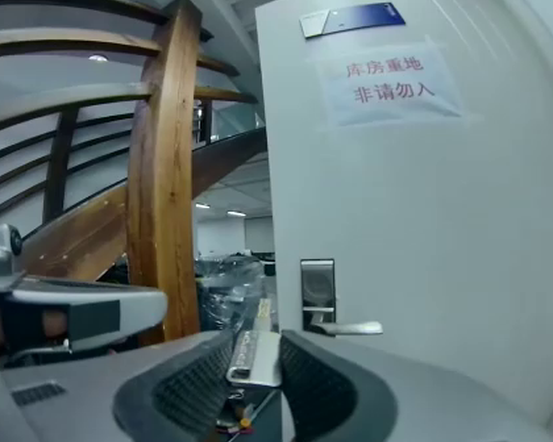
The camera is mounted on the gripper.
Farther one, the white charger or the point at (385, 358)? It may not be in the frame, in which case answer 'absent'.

absent

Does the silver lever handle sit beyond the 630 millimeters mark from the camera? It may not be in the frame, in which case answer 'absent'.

no

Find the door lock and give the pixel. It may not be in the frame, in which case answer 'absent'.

(316, 292)

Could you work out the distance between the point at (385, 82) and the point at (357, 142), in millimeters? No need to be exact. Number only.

167

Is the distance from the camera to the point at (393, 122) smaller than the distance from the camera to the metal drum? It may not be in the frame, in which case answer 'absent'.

absent

